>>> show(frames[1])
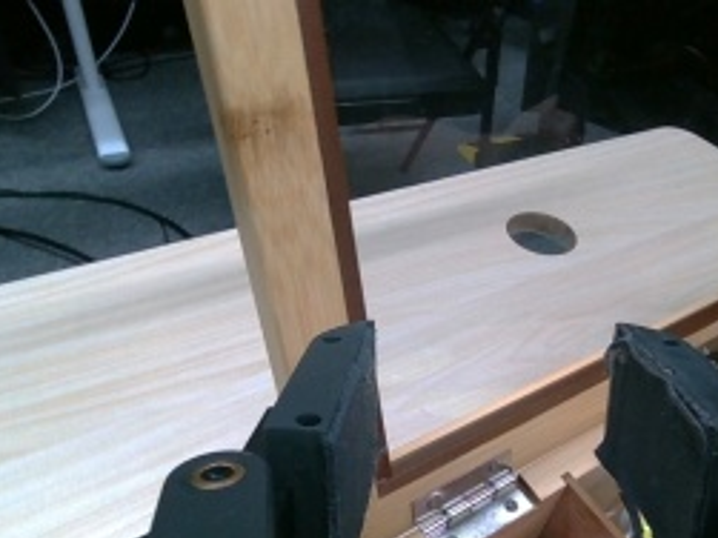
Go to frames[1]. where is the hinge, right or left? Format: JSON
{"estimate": "right"}
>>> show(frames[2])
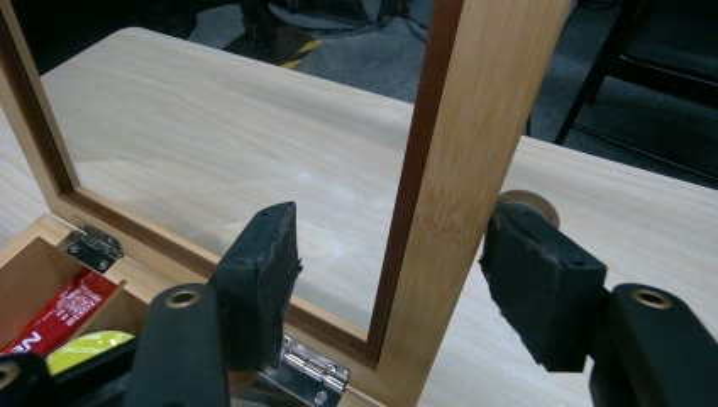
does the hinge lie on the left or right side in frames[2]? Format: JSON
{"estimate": "left"}
